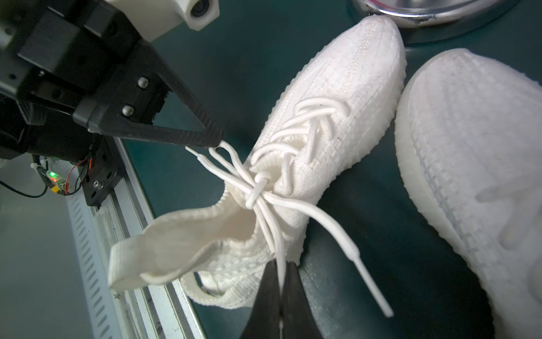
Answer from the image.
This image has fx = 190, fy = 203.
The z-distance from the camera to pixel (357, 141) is 143 millimetres.
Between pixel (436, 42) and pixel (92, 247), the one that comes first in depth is pixel (436, 42).
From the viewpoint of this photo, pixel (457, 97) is 120 millimetres away.
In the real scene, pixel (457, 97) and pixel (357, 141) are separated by 63 millimetres, point to point.
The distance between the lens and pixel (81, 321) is 233 millimetres.
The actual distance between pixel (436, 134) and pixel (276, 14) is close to 230 millimetres.
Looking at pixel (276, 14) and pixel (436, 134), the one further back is pixel (276, 14).
